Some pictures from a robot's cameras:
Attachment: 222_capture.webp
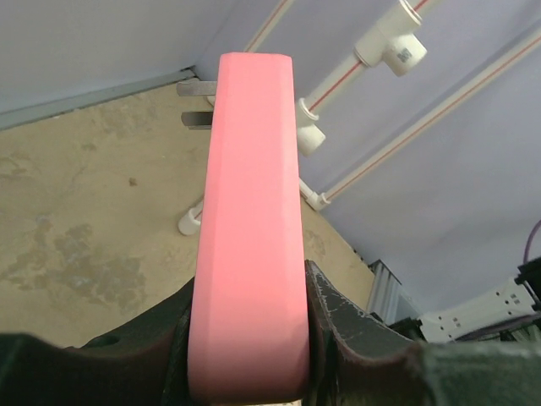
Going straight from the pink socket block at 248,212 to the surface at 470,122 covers 31.9 inches.
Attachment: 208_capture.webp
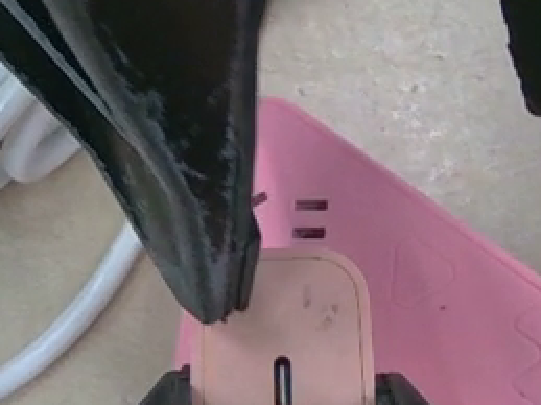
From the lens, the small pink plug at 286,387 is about 5.3 inches away.
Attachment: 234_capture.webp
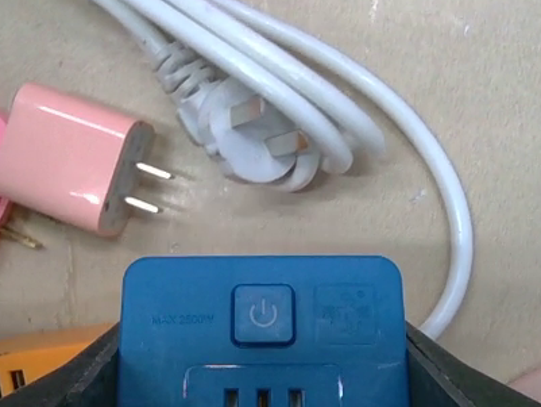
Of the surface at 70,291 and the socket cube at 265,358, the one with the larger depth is the surface at 70,291.
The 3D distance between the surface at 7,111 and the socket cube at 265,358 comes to 6.5 inches.
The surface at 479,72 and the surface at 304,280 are 4.7 inches apart.
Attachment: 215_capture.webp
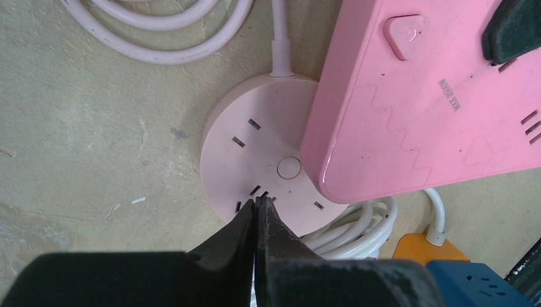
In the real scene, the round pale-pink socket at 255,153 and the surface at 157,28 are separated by 3.2 inches, point to point.
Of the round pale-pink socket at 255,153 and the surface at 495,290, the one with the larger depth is the surface at 495,290.
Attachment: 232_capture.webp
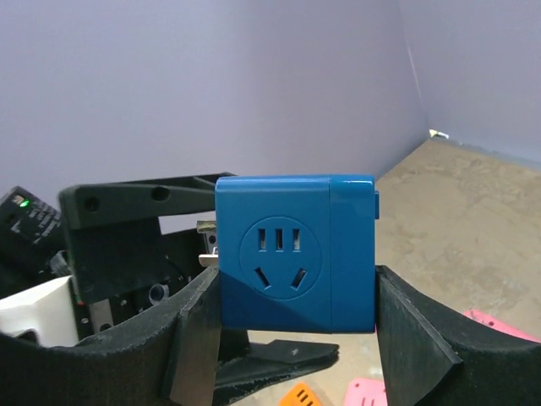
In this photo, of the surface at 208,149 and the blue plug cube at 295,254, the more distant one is the surface at 208,149.
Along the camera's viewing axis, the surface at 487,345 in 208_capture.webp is 7.2 inches out.
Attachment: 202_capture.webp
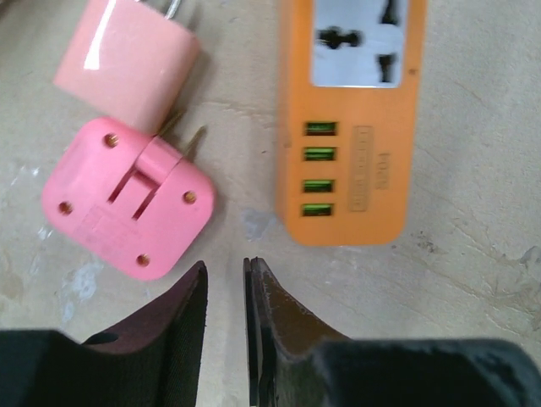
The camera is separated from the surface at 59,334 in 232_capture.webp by 7.7 inches.
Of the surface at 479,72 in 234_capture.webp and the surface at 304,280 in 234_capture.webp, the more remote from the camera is the surface at 479,72 in 234_capture.webp.
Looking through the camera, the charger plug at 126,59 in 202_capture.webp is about 5.1 inches away.
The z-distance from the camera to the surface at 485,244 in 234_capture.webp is 8.0 inches.
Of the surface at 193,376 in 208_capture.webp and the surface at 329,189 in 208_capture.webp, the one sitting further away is the surface at 329,189 in 208_capture.webp.
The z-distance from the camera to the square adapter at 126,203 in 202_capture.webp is 6.0 inches.
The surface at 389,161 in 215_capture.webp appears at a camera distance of 4.4 inches.
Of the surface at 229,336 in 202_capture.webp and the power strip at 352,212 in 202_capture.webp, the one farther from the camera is the surface at 229,336 in 202_capture.webp.
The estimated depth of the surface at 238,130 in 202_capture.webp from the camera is 6.5 inches.
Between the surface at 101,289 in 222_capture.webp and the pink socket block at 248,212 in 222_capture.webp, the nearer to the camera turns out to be the pink socket block at 248,212 in 222_capture.webp.
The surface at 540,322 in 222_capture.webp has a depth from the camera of 30.9 inches.
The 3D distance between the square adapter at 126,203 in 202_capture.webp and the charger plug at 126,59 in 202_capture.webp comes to 2.3 inches.
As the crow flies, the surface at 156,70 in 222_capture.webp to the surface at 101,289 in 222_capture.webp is 21.3 inches.
